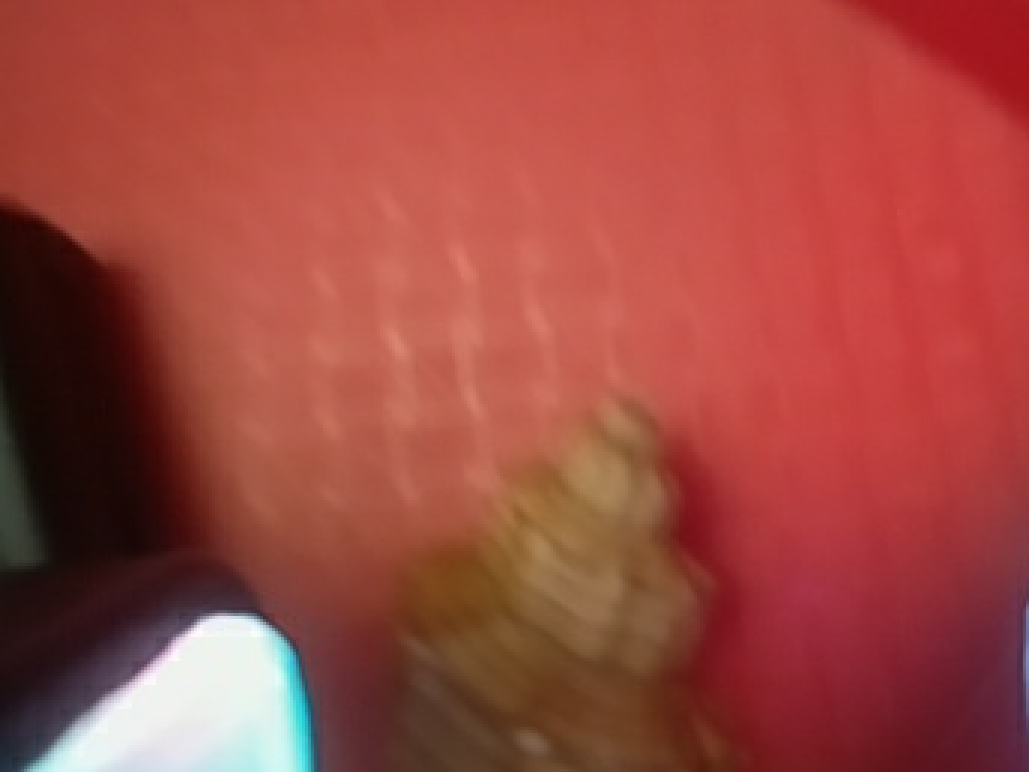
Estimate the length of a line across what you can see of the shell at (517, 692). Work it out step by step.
Actual size ≈ 3.0 cm
Opposite edges: (398, 707), (689, 672)
Apparent size = sqrt((689 - 398)^2 + (707 - 672)^2) = 293 px
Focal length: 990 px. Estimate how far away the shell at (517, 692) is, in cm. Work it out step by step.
Depth = focal length * actual size / apparent size = 990 * 3.0 / 293 = 10.1 cm
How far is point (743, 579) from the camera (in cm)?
10.8
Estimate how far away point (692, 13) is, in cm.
12.5
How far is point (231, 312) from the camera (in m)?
0.116
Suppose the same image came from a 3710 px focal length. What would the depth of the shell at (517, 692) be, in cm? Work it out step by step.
Depth = focal length * actual size / apparent size = 3710 * 3.0 / 293 = 38.0 cm
